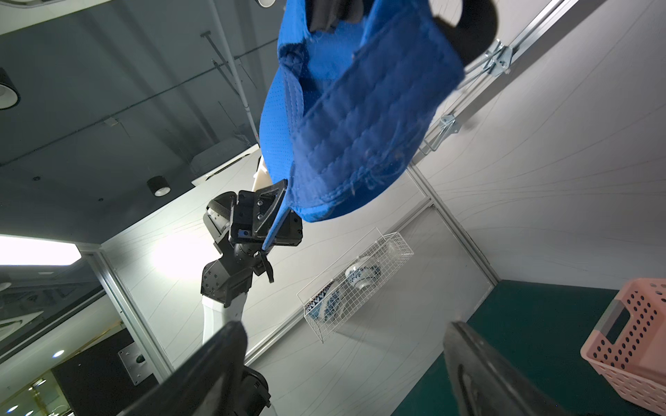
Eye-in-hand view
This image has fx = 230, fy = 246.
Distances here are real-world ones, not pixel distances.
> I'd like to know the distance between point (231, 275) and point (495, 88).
Around 67.5 cm.
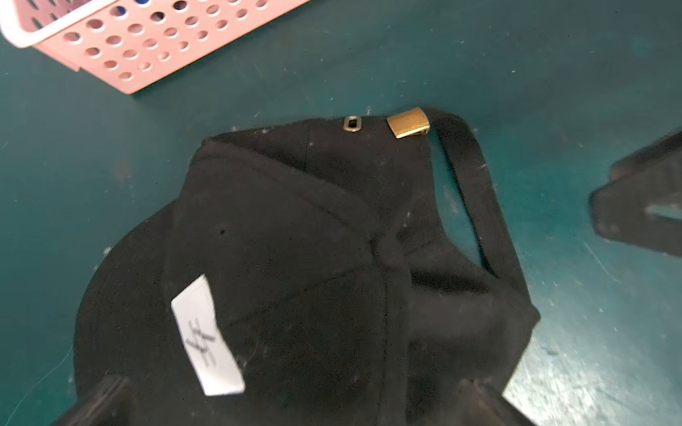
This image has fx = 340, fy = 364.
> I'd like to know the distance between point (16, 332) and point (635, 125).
Around 42.3 cm.
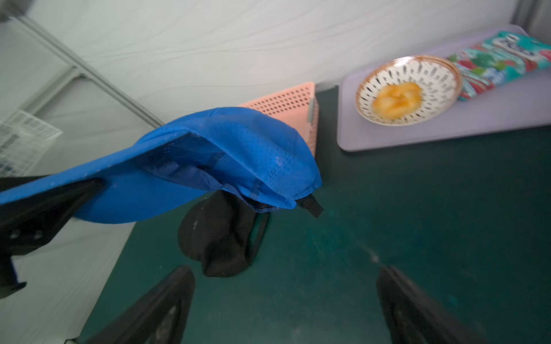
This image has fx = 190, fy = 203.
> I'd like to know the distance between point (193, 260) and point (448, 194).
Around 57.8 cm.
